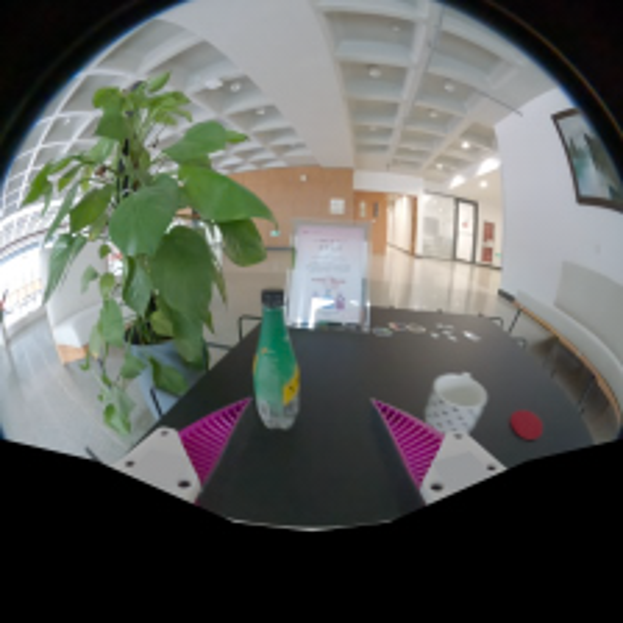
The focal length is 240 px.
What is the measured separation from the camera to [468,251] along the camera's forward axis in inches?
254.79

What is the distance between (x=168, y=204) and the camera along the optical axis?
0.351 m

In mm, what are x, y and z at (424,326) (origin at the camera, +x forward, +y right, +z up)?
(765, 381, -54)

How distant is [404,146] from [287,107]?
10.047 feet

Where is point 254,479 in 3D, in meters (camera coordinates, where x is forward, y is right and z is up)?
(0.242, -0.072, -0.211)

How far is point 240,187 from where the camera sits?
19.16 inches

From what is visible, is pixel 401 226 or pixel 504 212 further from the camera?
pixel 401 226

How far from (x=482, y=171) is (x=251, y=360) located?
6356 mm

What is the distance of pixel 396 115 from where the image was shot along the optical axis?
3.116 meters

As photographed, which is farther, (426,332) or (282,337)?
(426,332)

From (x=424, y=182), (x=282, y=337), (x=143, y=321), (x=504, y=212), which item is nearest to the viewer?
(x=282, y=337)

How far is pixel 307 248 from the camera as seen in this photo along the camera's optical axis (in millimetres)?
736

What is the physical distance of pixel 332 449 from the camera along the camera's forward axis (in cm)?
30.3

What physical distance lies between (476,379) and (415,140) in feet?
19.628

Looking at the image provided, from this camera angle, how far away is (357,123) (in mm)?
3539

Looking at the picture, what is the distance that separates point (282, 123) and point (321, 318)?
4.780 metres

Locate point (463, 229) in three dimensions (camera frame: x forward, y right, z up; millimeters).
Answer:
(6363, 4835, 2603)

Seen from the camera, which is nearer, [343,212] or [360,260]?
[360,260]

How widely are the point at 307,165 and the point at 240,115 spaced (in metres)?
3.630

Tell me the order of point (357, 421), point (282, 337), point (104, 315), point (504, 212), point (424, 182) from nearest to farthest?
point (282, 337) → point (357, 421) → point (104, 315) → point (504, 212) → point (424, 182)

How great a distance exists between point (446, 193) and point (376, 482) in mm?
8254

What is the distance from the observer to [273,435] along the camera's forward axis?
1.068 feet

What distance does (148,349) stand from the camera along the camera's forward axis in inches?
23.90
